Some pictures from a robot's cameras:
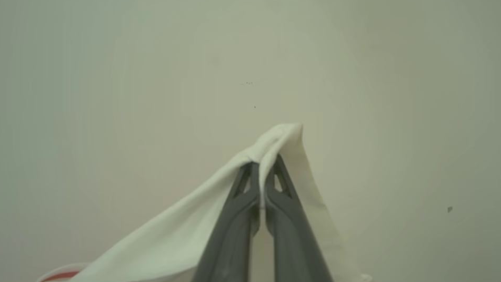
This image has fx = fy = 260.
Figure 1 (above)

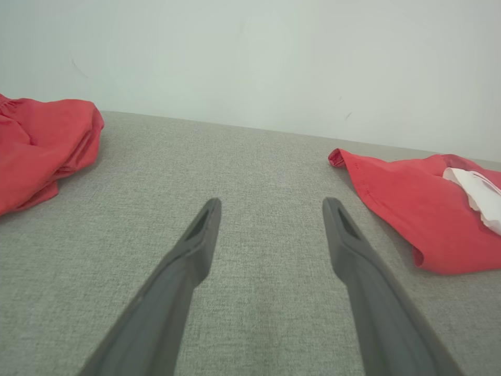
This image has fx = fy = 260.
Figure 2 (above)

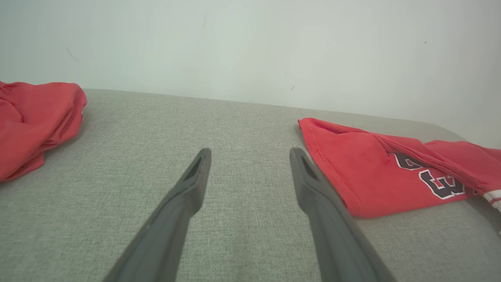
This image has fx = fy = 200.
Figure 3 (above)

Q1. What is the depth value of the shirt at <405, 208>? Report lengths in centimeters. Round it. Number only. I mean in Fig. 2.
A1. 24

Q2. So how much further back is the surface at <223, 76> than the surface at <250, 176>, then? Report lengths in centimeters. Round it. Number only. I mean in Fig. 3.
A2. 33

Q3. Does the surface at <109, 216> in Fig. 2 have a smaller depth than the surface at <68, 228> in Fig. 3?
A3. no

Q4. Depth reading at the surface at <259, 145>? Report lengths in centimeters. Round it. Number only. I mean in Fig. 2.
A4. 35

